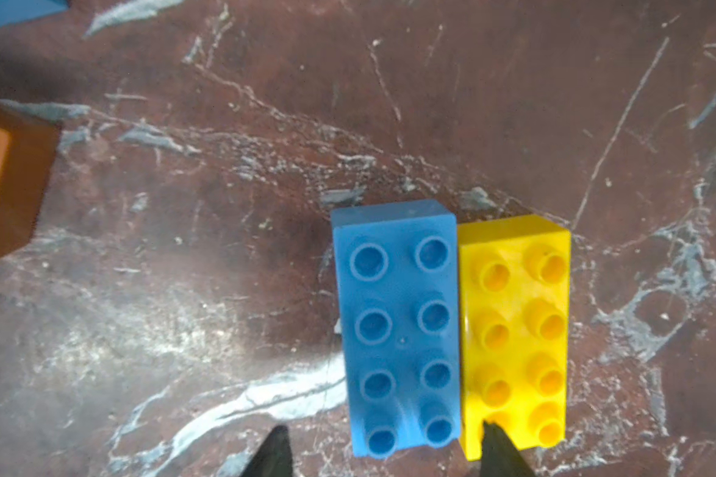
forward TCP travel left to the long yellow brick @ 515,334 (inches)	1
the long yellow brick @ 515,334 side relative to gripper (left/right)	right
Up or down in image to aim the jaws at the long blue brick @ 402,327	up
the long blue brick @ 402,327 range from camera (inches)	4
